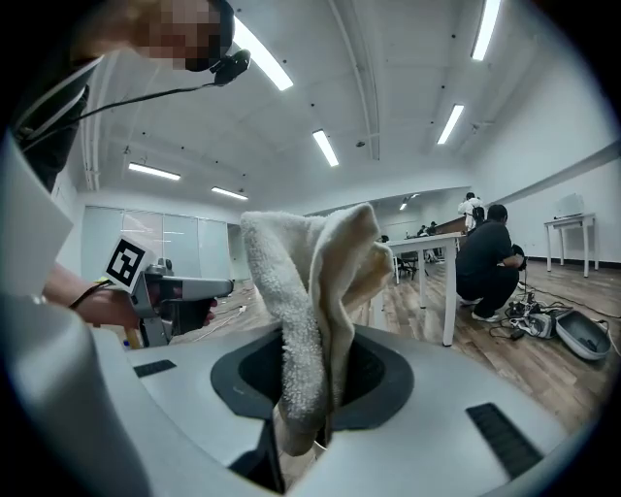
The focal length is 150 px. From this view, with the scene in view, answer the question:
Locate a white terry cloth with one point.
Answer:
(313, 282)

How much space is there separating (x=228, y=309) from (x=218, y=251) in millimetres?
3004

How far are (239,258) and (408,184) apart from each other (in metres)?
6.319

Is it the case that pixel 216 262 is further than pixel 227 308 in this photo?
Yes

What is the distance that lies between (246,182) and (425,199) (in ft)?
21.485

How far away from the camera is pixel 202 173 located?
346.6 cm

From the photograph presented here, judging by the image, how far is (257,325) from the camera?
5.062ft

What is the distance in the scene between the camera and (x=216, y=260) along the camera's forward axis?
14.291 ft

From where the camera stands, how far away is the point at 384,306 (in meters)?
1.674

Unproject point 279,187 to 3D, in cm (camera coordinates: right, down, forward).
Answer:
(-119.0, -227.8, 511.2)

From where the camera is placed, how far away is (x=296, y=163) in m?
4.140

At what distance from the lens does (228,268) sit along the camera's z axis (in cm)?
474.0

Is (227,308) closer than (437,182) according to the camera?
Yes

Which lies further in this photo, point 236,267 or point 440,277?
point 236,267

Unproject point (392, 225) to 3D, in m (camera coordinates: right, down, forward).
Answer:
(3.038, -0.899, 5.104)

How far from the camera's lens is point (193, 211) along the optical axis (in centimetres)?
379.2

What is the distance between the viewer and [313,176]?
4618 mm

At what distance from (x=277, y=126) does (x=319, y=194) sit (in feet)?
7.937
